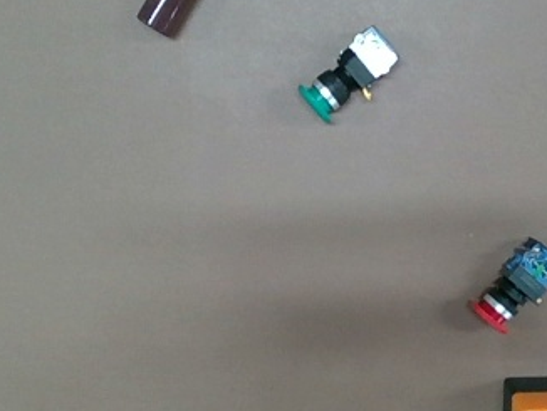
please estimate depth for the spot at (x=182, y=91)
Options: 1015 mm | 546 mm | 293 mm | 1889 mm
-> 546 mm
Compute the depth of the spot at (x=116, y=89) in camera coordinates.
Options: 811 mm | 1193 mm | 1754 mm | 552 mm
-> 552 mm
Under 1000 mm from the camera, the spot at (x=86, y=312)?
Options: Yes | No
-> Yes
